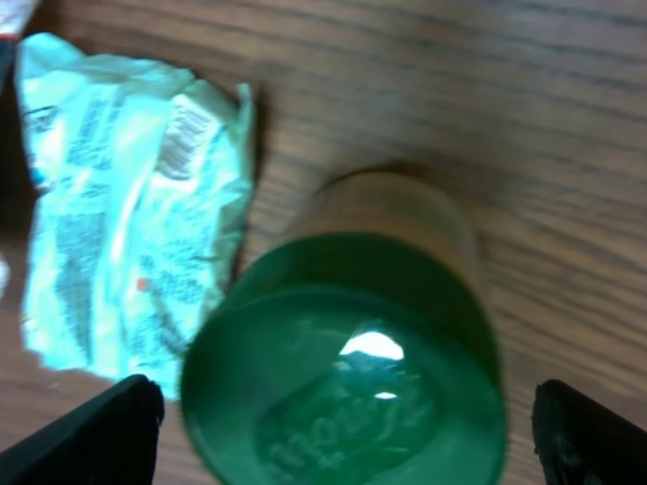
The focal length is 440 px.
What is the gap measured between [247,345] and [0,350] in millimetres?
216

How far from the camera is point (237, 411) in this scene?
0.269 feet

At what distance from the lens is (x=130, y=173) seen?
0.140 metres

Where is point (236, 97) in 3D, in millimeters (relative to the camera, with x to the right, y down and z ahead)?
(-29, -49, 151)

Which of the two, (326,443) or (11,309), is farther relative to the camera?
(11,309)

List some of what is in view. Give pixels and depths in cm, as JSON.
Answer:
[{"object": "upright green-lidded bottle", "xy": [347, 365], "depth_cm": 7.2}, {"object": "teal packet", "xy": [131, 229], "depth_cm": 15.3}]

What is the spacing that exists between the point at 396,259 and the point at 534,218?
8.5 centimetres

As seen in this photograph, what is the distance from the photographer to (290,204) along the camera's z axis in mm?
161

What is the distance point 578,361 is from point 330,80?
13.5 centimetres

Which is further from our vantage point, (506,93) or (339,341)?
(506,93)

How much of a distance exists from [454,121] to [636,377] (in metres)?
0.117

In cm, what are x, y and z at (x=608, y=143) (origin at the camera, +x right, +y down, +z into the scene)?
(8.8, -3.1, 12.7)

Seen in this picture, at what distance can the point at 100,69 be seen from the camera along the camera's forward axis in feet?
0.475

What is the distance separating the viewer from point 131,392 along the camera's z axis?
3.37 inches

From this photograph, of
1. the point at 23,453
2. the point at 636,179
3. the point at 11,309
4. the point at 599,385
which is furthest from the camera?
the point at 11,309

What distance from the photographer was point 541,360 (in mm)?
159

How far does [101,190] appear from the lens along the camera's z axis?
141 millimetres

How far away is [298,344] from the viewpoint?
0.239ft
